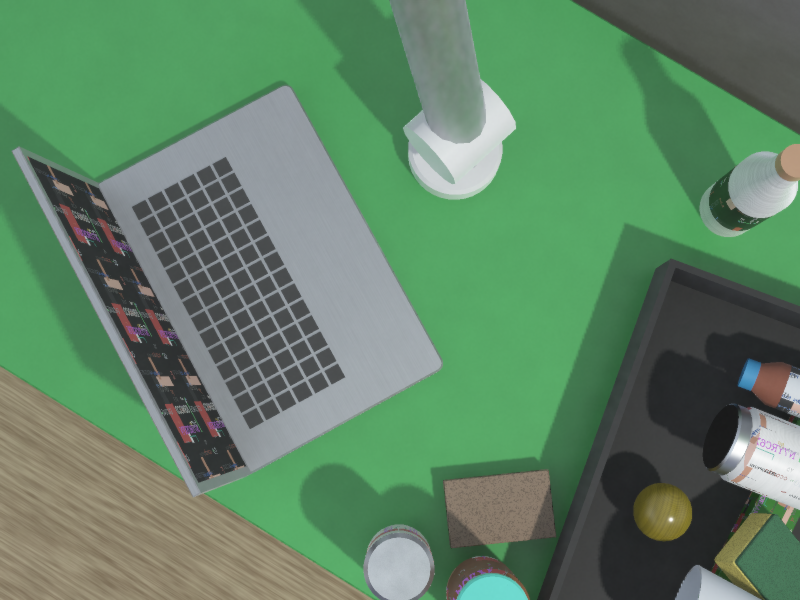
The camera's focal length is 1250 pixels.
the box at (499, 508) len:
11 cm
the box at (499, 508) grasp width:
7 cm
the laptop at (238, 288) to the box at (499, 508) dist:
35 cm
